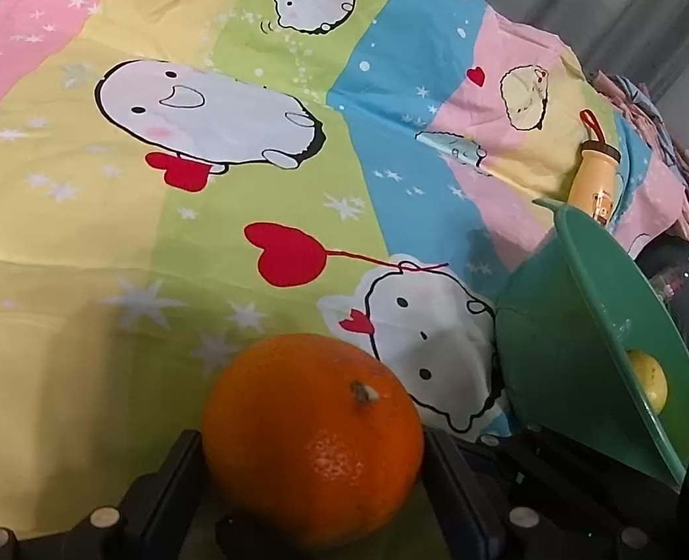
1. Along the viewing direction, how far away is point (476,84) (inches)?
15.9in
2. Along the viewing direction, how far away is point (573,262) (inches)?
6.4in
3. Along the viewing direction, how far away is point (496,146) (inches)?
18.2in
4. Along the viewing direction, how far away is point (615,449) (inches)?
5.3in
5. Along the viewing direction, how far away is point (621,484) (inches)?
4.1in
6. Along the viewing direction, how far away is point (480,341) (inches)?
8.6in
